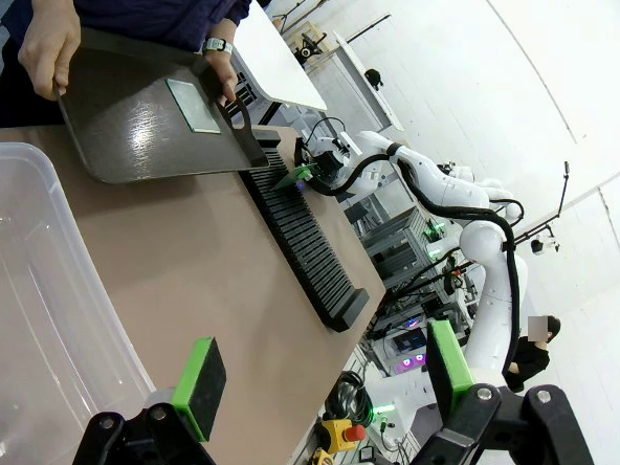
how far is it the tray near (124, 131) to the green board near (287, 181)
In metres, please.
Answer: 0.458
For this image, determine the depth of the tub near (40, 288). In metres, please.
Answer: 0.336
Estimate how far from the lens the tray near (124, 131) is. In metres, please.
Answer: 0.473
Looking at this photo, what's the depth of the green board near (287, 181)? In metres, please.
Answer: 0.881
